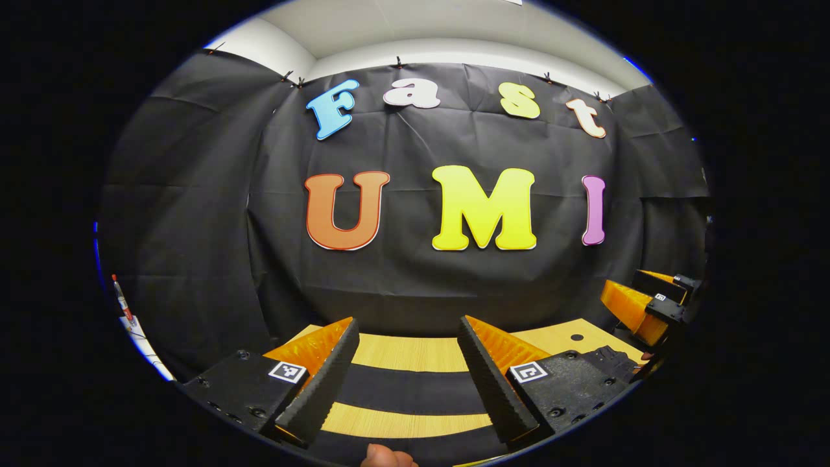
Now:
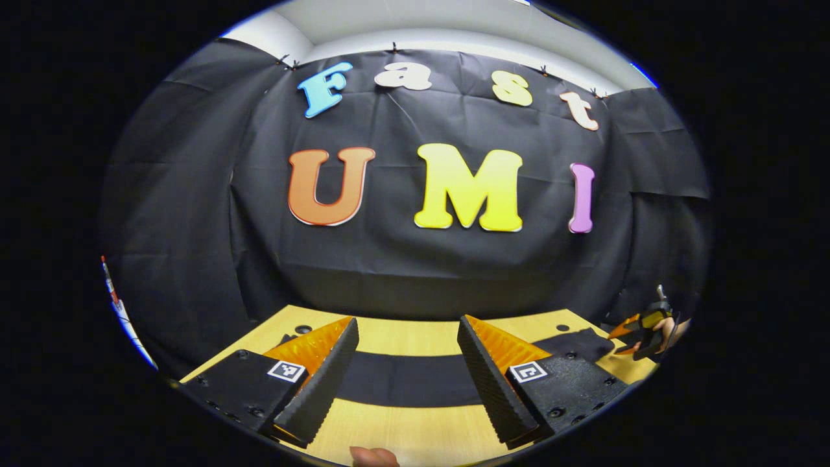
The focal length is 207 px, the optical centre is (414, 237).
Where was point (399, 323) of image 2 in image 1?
[421, 343]
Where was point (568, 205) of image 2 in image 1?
[581, 219]
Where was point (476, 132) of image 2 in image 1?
[487, 150]
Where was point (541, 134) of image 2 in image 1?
[551, 147]
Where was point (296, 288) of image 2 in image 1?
[318, 310]
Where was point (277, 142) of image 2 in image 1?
[290, 165]
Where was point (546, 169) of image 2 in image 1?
[558, 184]
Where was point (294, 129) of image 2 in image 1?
[306, 151]
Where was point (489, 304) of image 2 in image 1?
[505, 320]
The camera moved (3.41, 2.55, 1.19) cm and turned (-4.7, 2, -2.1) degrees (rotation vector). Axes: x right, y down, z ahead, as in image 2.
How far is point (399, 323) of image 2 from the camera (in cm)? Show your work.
Same point in image 1: (421, 343)
Lens distortion: too large to triangulate
Depth: about 60.3 cm
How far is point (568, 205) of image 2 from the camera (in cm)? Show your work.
Same point in image 1: (581, 219)
Lens distortion: too large to triangulate
Depth: about 57.4 cm
